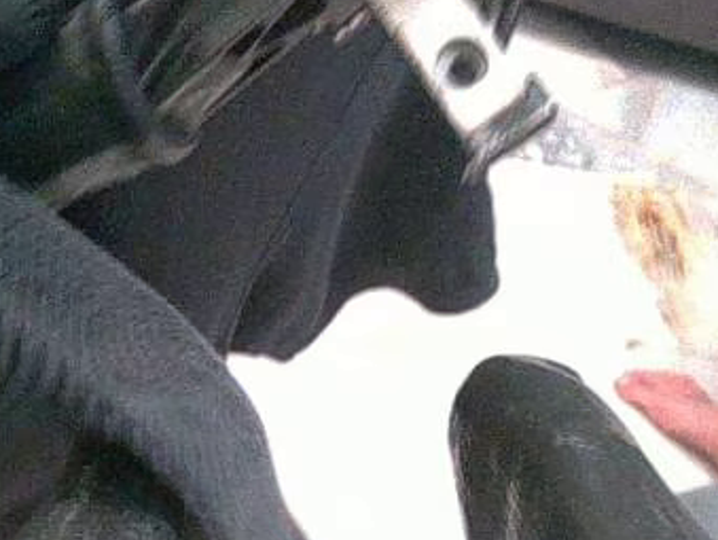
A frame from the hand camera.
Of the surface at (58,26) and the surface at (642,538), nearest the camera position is the surface at (642,538).
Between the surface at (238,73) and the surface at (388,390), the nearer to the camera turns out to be the surface at (238,73).
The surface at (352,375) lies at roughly 858 millimeters from the camera.
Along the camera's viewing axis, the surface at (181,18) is 115 millimeters out.
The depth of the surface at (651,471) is 72 millimeters.
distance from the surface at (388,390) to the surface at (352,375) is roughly 40 millimeters
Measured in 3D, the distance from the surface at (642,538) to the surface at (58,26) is 91 millimeters.
